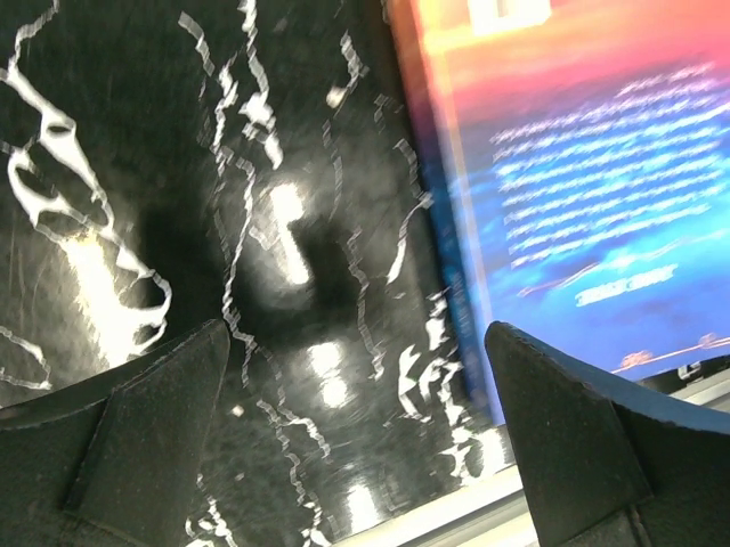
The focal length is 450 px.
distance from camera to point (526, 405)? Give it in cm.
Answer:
I'd estimate 11.7 centimeters.
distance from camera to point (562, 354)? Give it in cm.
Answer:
I'd estimate 11.4 centimeters.
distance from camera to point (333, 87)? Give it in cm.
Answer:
I'd estimate 17.3 centimeters.
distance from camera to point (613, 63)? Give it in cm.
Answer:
I'd estimate 17.5 centimeters.
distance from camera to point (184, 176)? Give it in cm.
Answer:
I'd estimate 16.1 centimeters.
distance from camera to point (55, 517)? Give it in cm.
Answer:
I'd estimate 6.7 centimeters.
